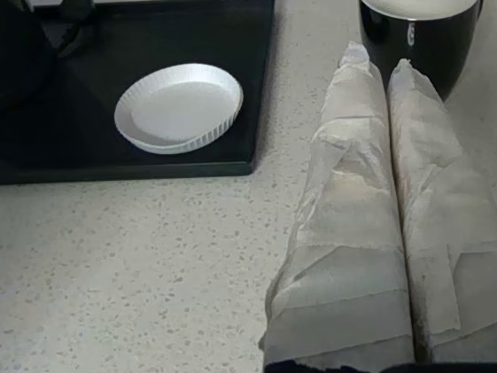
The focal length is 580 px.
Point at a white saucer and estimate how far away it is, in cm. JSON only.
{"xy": [177, 109], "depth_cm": 46.8}
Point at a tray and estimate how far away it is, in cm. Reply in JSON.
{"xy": [51, 140], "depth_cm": 44.4}
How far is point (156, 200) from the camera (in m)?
0.400
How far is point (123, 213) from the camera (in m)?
0.393
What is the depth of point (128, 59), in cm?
52.8
